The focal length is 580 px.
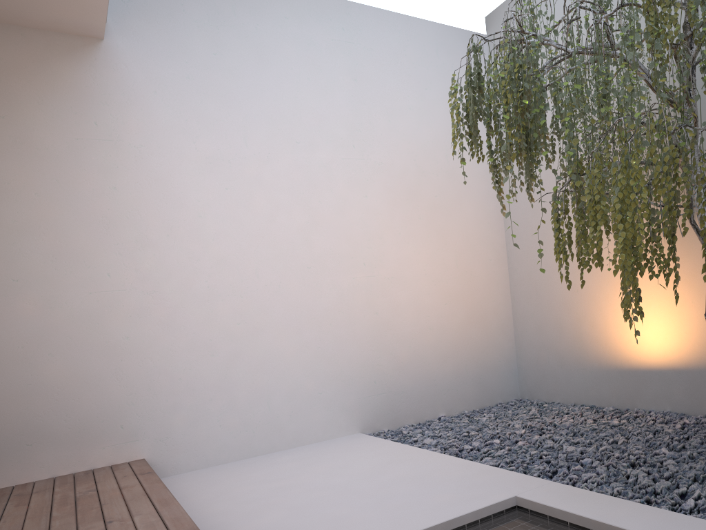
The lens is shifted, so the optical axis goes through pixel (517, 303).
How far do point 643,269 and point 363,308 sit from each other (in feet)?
8.88

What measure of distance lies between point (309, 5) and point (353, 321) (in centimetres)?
229

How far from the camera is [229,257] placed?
3727mm

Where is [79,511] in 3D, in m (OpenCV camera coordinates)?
(-1.77, 0.85, 2.37)

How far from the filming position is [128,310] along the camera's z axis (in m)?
3.38

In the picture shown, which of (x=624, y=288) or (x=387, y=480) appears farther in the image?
(x=387, y=480)

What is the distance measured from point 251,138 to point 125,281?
3.91 feet

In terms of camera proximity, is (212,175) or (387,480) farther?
(212,175)

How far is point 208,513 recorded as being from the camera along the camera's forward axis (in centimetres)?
262

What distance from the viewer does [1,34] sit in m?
3.11

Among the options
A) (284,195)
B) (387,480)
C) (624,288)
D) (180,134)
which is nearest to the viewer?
(624,288)

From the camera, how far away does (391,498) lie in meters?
2.53

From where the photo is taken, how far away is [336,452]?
361 cm

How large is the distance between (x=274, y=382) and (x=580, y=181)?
2581 millimetres

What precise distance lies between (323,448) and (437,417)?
1.03 m

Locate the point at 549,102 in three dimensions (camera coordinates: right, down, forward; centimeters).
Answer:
(23, -158, 453)

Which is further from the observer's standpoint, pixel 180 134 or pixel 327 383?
pixel 327 383

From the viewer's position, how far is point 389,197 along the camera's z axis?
14.6 ft

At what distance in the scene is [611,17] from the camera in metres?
3.09

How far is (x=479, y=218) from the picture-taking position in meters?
4.95

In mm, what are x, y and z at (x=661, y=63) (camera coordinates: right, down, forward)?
(519, -885, 2136)

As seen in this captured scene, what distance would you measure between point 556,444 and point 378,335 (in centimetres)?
169

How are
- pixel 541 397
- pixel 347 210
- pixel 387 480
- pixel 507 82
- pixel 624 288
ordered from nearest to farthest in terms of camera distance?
1. pixel 624 288
2. pixel 507 82
3. pixel 387 480
4. pixel 347 210
5. pixel 541 397
